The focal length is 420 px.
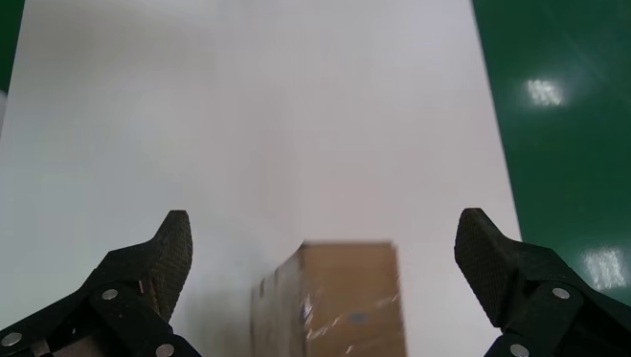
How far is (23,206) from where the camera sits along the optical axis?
1.273ft

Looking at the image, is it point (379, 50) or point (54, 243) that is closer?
point (54, 243)

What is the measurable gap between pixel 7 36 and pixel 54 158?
54.3 cm

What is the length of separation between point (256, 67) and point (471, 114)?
28.0 cm

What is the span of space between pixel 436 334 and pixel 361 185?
17.8 centimetres

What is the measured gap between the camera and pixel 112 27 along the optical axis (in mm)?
477

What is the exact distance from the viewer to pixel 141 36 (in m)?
0.480

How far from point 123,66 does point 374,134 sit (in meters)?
0.296

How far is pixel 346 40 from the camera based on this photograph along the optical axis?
0.544 meters

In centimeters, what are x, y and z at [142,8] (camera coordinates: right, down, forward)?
(-20.5, -20.1, 49.4)

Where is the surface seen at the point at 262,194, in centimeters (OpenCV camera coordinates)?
(-5.7, 1.8, 44.4)

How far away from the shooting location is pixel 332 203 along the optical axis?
1.513ft

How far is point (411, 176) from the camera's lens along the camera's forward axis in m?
0.491

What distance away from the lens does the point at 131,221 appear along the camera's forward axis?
0.403 meters

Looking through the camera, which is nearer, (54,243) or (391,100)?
(54,243)

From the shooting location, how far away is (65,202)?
39.7 cm

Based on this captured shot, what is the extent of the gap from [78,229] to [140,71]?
0.187 meters

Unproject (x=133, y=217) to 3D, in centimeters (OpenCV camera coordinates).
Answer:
(-18.0, 3.9, 40.4)

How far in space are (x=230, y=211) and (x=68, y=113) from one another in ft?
0.653

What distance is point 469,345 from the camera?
1.431ft
